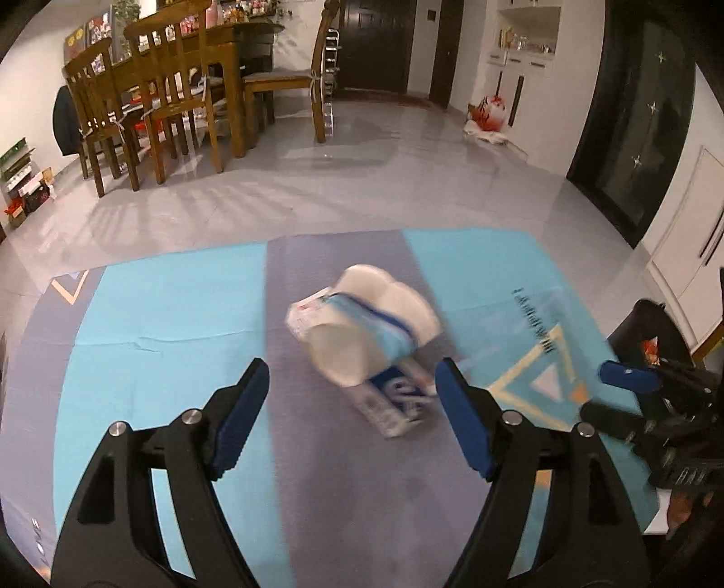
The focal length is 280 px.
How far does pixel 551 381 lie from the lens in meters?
0.206

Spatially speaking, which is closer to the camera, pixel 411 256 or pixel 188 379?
pixel 188 379

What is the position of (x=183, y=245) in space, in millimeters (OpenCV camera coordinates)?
(-557, -153, 792)

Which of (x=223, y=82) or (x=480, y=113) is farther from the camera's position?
(x=480, y=113)

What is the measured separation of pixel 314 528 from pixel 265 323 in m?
0.170

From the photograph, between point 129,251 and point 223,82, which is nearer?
point 129,251

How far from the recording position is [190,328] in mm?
222

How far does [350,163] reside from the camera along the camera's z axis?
125.5cm

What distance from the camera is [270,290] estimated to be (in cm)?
25.6

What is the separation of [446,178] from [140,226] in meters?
1.392

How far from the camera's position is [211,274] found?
26.7 cm

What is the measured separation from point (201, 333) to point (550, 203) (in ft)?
5.524

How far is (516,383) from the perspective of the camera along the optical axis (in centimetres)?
20.6

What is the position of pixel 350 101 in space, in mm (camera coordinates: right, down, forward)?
(-16, -2067, 2520)

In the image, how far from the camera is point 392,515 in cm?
13.8

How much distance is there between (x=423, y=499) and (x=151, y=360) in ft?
0.810

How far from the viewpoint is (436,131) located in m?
1.897
